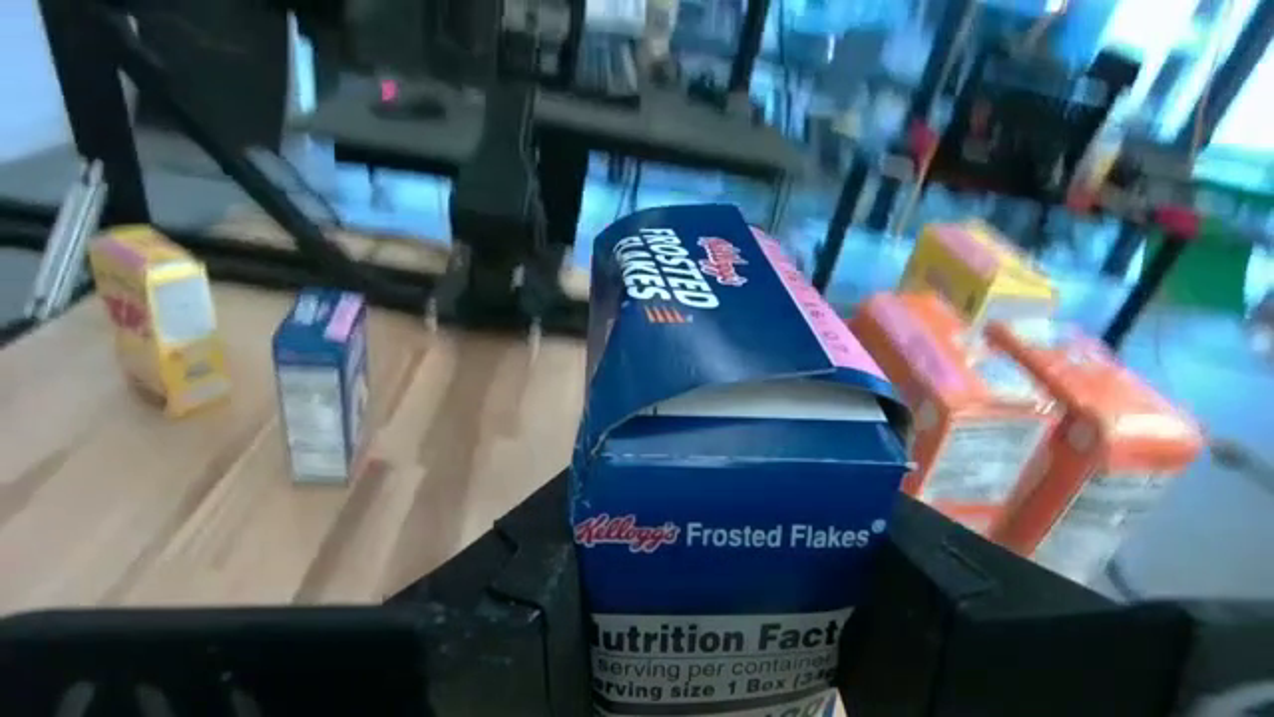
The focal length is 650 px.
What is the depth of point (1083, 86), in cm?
193.3
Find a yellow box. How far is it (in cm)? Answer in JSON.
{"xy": [966, 265], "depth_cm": 31.7}
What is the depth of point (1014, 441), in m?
0.210
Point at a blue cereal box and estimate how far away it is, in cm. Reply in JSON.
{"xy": [321, 337], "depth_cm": 41.2}
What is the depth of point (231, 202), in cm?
79.5
